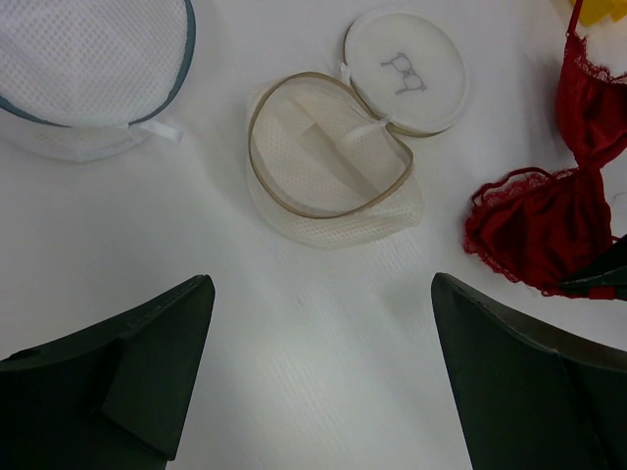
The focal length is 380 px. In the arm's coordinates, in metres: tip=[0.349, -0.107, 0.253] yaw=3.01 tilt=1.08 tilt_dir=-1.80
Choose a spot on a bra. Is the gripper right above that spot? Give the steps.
Bra: at (538, 230)
Going straight down, the gripper lands at: (279, 302)
Gap right in the image ≈ 0.273 m
Gap up in the image ≈ 0.078 m
Image right, in the arm's axes = (cos(yaw), sin(yaw)) = (cos(3.01), sin(3.01)) = (-0.991, 0.131)
Image up, in the arm's axes = (-sin(yaw), cos(yaw)) = (-0.131, -0.991)
Move = gap right × image right + gap up × image up = 0.273 × (-0.991, 0.131) + 0.078 × (-0.131, -0.991) = (-0.281, -0.042) m
New position = tip + move = (0.349, -0.107) + (-0.281, -0.042) = (0.068, -0.149) m
Length of the move = √((-0.281)² + (-0.042)²) = 0.284 m
Lined up (within 0.02 m)? 0.284 ≥ 0.02, so no
